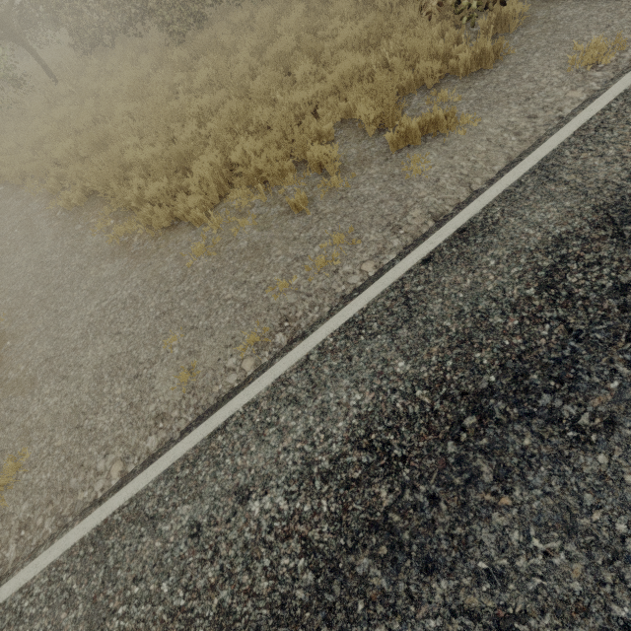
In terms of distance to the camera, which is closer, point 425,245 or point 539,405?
point 539,405

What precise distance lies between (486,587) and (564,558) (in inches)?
21.9

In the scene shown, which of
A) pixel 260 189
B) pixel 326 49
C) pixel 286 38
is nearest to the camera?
pixel 260 189

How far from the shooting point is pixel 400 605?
227 cm

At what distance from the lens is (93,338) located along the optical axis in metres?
5.10

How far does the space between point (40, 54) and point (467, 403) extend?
25227mm

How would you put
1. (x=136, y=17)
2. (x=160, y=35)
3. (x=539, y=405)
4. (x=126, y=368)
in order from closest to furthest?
(x=539, y=405) → (x=126, y=368) → (x=136, y=17) → (x=160, y=35)

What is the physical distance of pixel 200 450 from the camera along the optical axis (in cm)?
343

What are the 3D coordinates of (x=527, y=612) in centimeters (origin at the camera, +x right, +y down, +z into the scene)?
(139, 195, 207)

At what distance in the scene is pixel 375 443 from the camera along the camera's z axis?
2.88 meters

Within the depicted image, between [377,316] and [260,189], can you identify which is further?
[260,189]

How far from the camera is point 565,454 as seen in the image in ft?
7.91

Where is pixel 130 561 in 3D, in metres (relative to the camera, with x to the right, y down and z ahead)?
(-1.79, 2.38, 3.05)

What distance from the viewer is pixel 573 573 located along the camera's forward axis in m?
2.09

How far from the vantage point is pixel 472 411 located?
2.76 meters

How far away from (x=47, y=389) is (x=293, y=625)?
4786mm

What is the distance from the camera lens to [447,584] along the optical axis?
2.25 metres

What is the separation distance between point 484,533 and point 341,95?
272 inches

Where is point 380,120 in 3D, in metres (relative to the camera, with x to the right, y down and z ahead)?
(1.08, -3.26, 5.29)

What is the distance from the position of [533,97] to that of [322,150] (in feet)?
10.8

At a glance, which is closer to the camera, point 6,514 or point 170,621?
point 170,621

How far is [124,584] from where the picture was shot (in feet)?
9.70

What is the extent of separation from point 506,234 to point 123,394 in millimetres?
5258
